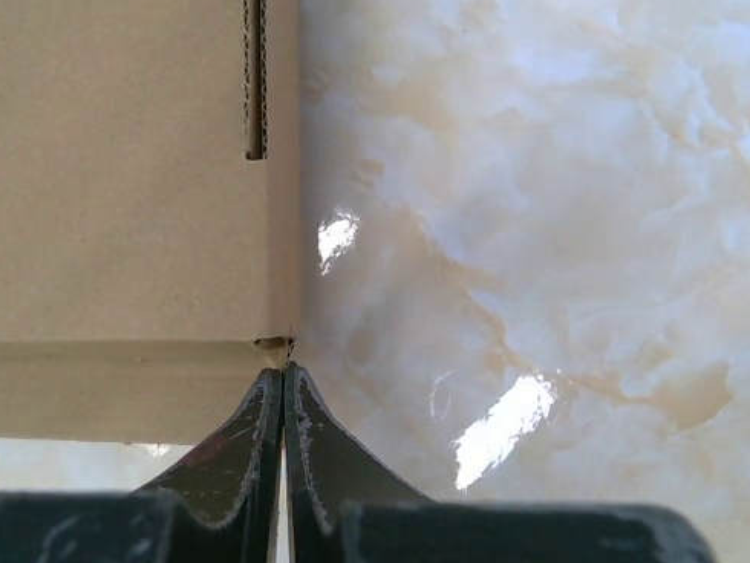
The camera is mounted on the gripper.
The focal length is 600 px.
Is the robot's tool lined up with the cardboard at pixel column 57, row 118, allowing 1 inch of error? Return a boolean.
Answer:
False
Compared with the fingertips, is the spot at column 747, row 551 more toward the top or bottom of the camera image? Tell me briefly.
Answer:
The spot at column 747, row 551 is closer to the bottom edge than the fingertips.
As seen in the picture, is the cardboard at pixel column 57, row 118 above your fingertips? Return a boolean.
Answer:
True.
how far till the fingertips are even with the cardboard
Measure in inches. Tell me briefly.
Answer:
1.7 inches or so.
